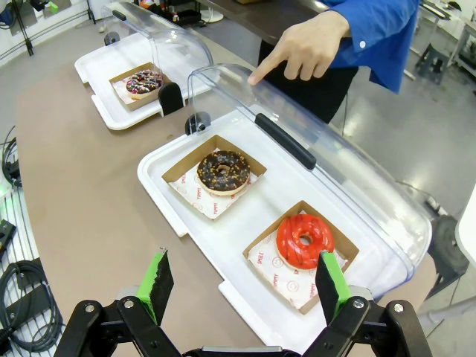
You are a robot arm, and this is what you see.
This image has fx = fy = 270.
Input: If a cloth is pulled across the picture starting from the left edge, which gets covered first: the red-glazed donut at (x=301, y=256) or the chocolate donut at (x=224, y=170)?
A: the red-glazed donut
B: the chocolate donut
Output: B
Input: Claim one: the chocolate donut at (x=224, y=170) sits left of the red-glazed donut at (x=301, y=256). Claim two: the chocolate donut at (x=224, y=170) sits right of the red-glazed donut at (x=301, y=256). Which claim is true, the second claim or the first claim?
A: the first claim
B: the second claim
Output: A
